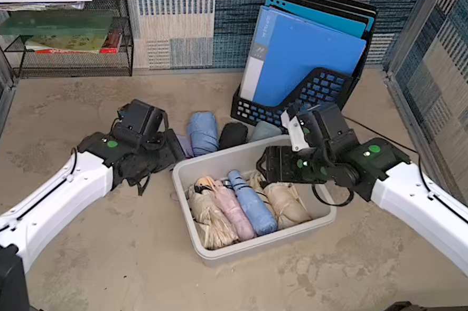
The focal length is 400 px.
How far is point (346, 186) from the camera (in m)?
0.577
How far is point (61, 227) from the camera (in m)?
0.515
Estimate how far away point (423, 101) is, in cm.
113.0
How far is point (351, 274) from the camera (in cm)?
85.2
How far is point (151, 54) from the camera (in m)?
1.224
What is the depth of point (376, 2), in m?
1.097
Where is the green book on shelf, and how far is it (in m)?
(16, 22), 0.994 m
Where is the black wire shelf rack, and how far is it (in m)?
(91, 38), 1.038 m
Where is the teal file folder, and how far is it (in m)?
(355, 23), 0.893 m
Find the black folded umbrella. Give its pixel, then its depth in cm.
(233, 133), 106.3 cm
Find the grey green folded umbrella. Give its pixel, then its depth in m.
(262, 129), 1.051 m
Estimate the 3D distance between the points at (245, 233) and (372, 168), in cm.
36.8
